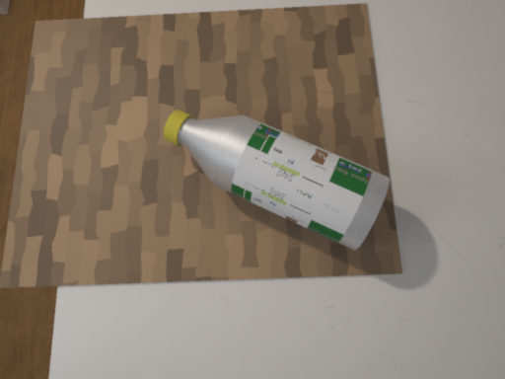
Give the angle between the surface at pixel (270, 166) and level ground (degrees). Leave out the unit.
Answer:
14
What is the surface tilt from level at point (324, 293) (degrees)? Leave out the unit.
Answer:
0
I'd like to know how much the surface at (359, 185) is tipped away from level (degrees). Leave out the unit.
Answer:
13
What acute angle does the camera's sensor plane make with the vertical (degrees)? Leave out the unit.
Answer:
75
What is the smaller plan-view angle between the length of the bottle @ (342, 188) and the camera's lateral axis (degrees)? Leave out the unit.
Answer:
26
